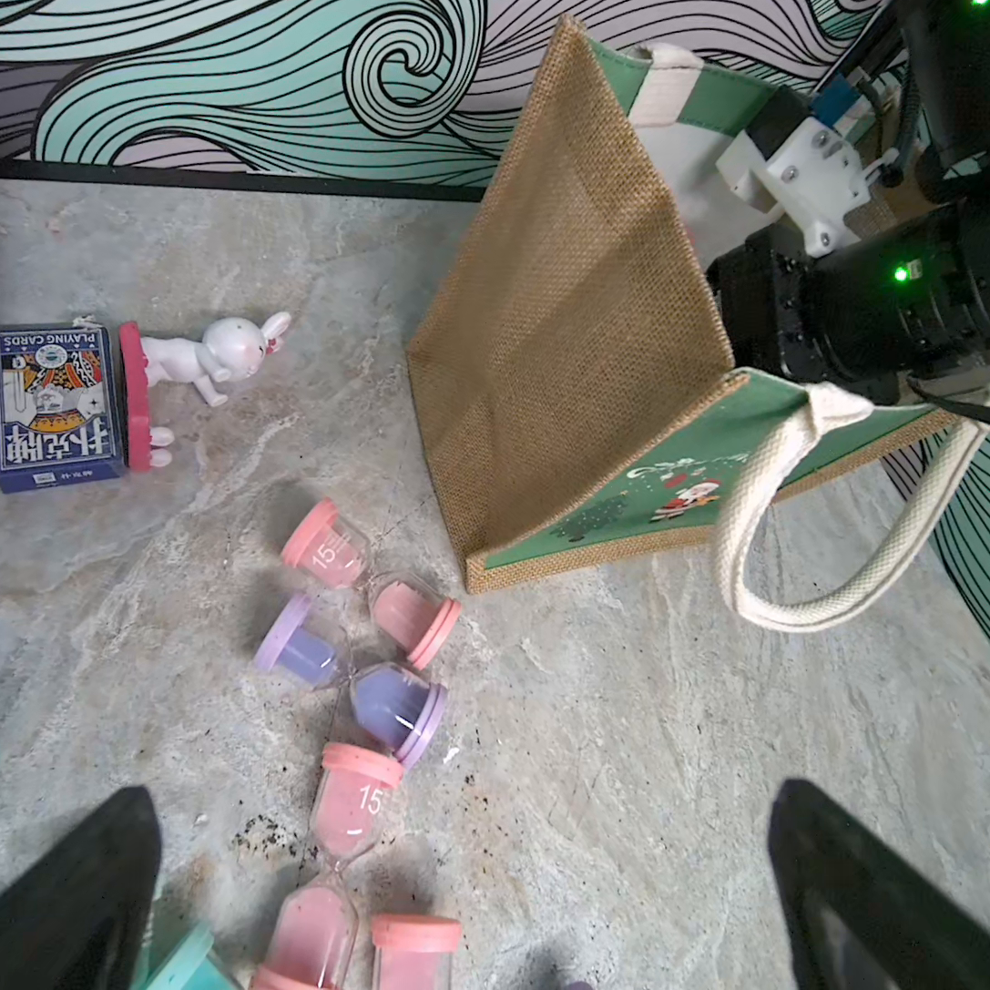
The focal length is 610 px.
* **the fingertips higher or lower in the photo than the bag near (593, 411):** lower
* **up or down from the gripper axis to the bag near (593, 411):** down
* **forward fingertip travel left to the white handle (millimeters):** 149
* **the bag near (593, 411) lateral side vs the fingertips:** right
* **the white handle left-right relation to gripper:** right
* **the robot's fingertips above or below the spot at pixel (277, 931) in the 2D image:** above
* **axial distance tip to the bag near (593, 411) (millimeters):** 198
